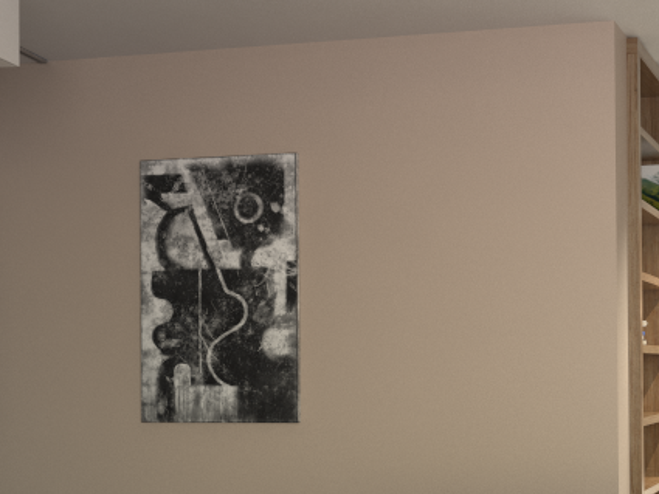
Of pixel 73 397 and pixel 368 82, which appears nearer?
pixel 368 82

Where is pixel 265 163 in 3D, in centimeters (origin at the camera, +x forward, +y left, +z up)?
(606, 26, 36)

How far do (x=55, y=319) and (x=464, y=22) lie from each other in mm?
2329

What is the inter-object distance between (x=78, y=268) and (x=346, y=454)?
1.54 m

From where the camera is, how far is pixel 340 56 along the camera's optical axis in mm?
5996

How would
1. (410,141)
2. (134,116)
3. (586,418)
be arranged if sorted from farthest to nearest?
(134,116) → (410,141) → (586,418)

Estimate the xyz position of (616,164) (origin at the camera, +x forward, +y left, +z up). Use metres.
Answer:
(5.50, -1.17, 0.34)

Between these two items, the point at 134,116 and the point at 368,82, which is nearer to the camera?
the point at 368,82

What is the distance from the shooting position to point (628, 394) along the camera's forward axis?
5.63 meters

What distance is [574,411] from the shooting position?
546 cm

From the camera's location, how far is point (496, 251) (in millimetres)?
5648

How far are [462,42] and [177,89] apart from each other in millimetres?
1333

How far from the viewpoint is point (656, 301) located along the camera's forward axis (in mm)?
6579

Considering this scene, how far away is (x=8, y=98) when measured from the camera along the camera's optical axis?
6626mm

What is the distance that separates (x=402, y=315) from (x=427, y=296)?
0.13 metres

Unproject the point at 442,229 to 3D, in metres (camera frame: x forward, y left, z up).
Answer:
(5.75, -0.48, 0.07)

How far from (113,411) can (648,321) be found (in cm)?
257

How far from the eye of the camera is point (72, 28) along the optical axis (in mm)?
5926

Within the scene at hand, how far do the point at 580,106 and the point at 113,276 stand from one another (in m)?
2.25

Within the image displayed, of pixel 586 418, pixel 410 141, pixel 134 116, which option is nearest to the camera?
pixel 586 418

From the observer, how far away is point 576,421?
5458mm

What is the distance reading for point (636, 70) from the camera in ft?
18.9
